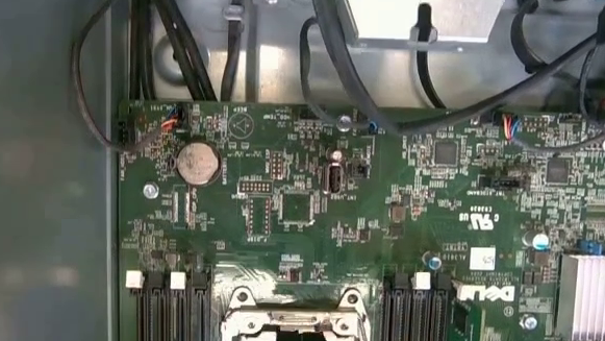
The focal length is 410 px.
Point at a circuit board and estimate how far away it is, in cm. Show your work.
Position in the image: (288, 206)
Opposite edges: (120, 255), (559, 256)
Size in the image = √((559 - 120)² + (256 - 255)²) = 439 px
Real size ≈ 22.8 cm
Depth = focal length × real size / size in the image = 410 × 22.8 / 439 = 21.3 cm
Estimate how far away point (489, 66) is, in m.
0.218
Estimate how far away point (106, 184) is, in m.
0.199
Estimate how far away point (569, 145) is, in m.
0.209
